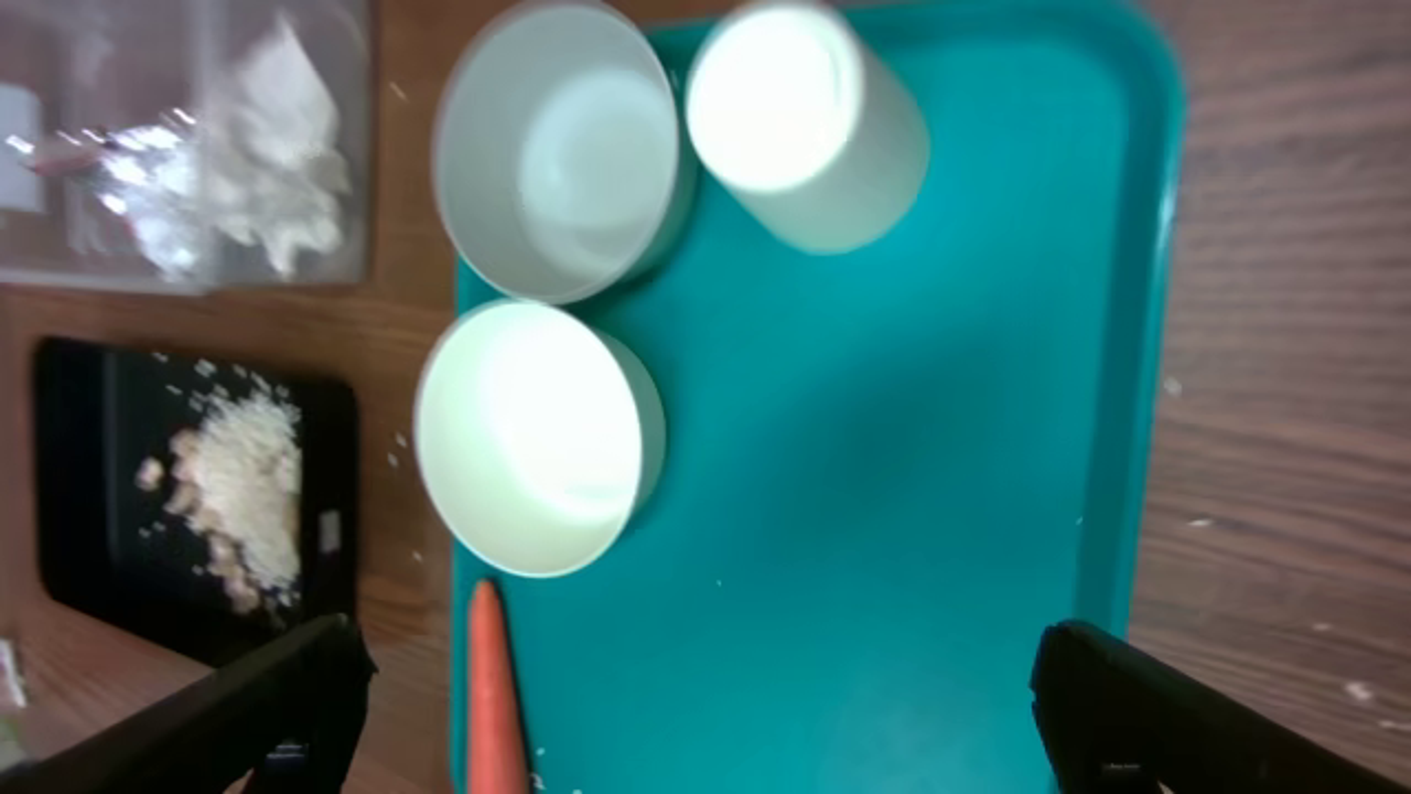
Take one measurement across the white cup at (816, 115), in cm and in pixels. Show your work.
True span ≈ 5.6 cm
Opposite edges: (734, 193), (875, 60)
Apparent span = sqrt((875 - 734)^2 + (193 - 60)^2) = 194 px
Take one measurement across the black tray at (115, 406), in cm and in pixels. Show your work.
True span ≈ 19.1 cm
Opposite edges: (191, 655), (197, 360)
Apparent span = sqrt((197 - 191)^2 + (655 - 360)^2) = 295 px
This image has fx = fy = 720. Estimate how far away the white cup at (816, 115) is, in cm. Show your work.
Depth = focal length * true span / apparent span = 720 * 5.6 / 194 = 20.8 cm
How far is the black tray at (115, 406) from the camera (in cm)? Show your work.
Depth = focal length * true span / apparent span = 720 * 19.1 / 295 = 46.6 cm
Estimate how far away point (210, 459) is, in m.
0.455
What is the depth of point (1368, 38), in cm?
22.3
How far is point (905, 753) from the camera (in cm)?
29.7
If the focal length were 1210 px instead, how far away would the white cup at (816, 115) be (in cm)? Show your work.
Depth = focal length * true span / apparent span = 1210 * 5.6 / 194 = 34.9 cm
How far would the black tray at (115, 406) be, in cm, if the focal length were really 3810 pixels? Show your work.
Depth = focal length * true span / apparent span = 3810 * 19.1 / 295 = 246.7 cm
